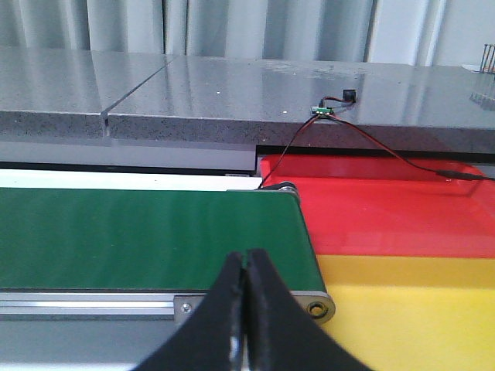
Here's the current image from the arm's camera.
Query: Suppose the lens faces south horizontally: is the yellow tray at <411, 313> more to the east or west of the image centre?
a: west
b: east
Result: a
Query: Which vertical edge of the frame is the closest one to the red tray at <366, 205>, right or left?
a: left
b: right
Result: b
